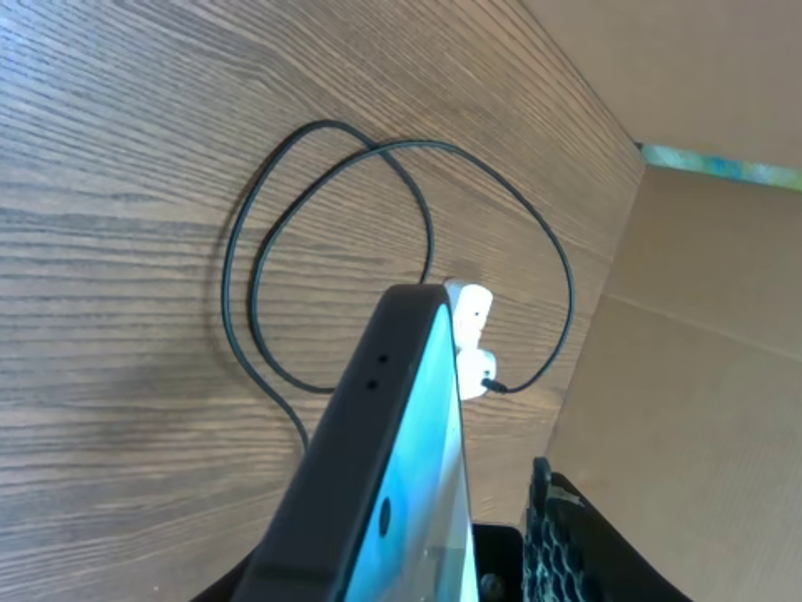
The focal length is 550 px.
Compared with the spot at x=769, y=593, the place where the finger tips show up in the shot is higher.
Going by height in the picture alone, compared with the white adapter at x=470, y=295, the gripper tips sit lower.
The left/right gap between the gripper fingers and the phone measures 7 millimeters left.
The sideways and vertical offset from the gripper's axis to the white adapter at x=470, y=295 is 14 millimeters right and 149 millimeters down.
